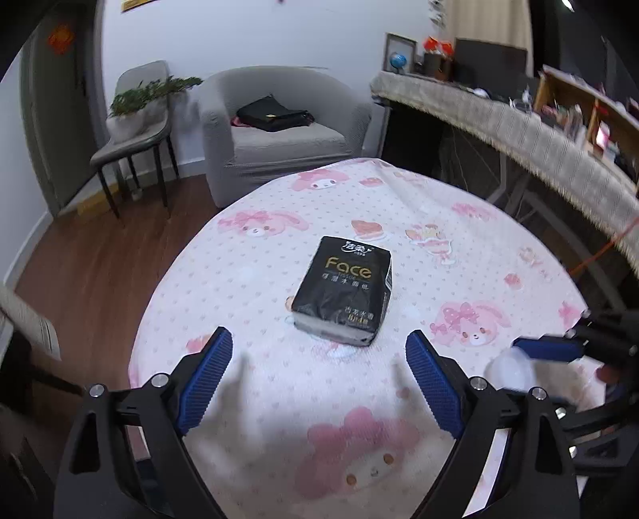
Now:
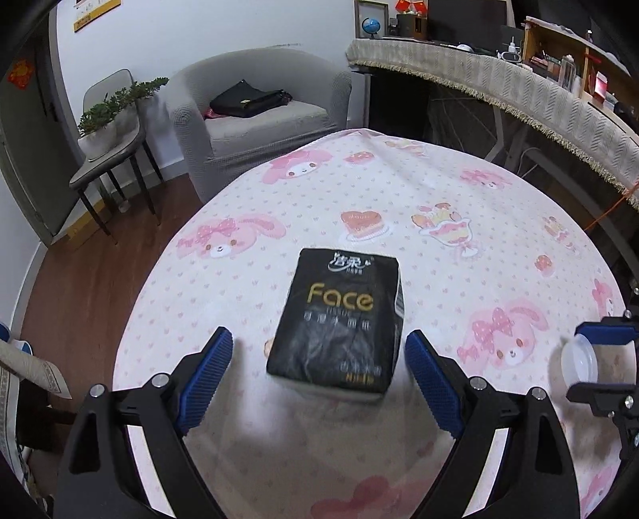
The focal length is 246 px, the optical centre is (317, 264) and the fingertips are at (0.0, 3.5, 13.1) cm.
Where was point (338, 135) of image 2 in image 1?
[355, 162]
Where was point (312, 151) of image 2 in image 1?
[333, 171]
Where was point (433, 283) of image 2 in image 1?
[416, 277]
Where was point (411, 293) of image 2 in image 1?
[398, 281]
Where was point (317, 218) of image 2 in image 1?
[333, 221]
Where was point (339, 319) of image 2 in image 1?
[347, 280]
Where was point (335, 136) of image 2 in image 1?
[352, 162]
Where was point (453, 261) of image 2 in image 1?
[434, 266]
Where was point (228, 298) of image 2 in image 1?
[260, 265]
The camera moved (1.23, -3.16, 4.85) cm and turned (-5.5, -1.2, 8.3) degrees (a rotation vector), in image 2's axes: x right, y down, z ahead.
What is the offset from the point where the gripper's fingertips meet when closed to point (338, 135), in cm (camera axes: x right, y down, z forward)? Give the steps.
Same point in image 1: (355, 162)
Lens distortion: too large to triangulate
Depth ≈ 26.2 cm
Right of the camera ≈ 2.5 cm
Down from the camera ≈ -15.3 cm
Offset = (right, down, depth) - fingertips = (2.5, -15.3, 26.2) - (0.0, 3.5, 13.1) = (2.5, -18.8, 13.1) cm
Would the fingertips close on that exact spot? no
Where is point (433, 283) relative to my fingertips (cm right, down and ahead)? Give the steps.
Same point in image 1: (416, 277)
Lens distortion: small
Corrected for the turn = (416, 277) rotated by (5.5, 1.2, -8.3) degrees = (421, 238)
Shift in y = 238 - 283 = -45 px
Pixels from centre = 238 - 264 = -26 px
Depth = (focal length × move down - pixels from centre × move ahead) / shift = (246 × (-3.16) - (-26) × 4.85) / (-45) = (-777.36 - (-126.1)) / (-45) = -651.26 / (-45) = 14.5 cm
Right of the camera ≈ 7.4 cm
Down from the camera ≈ 1.2 cm
Offset = (right, down, depth) - fingertips = (7.4, 1.2, 14.5) - (0.0, 3.5, 13.1) = (7.4, -2.3, 1.4) cm
Would the fingertips close on that exact spot? no
